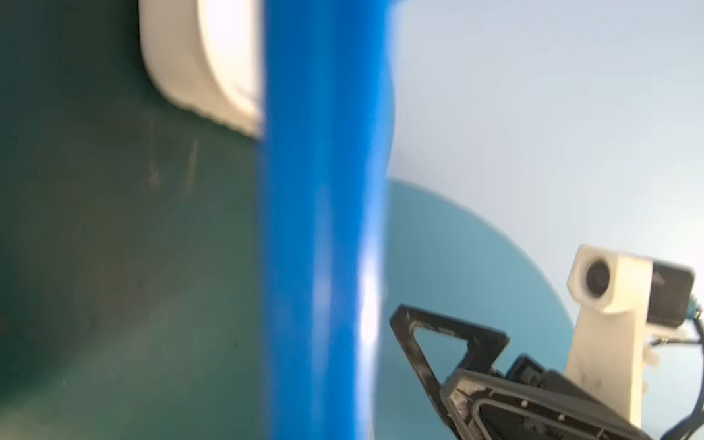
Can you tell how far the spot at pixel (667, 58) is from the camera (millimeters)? 508 millimeters
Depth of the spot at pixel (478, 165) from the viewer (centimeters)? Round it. 60 centimeters
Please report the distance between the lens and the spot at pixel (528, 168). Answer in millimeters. 580 millimeters
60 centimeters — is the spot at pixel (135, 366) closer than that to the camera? yes
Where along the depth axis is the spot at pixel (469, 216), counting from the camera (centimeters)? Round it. 62 centimeters
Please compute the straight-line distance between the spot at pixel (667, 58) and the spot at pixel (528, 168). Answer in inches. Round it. 7 inches
